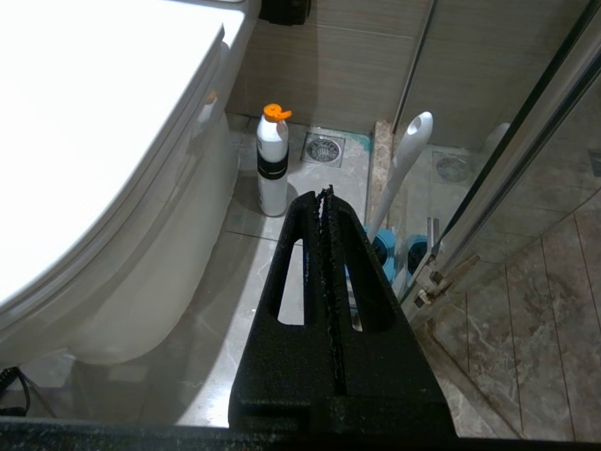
the white bottle at (273, 166)–the spot at pixel (594, 431) distance:
70.7cm
camera range to the spot at pixel (13, 81):
42.7cm
larger camera distance the spot at pixel (69, 29) or the white bottle at (273, 166):
the white bottle at (273, 166)
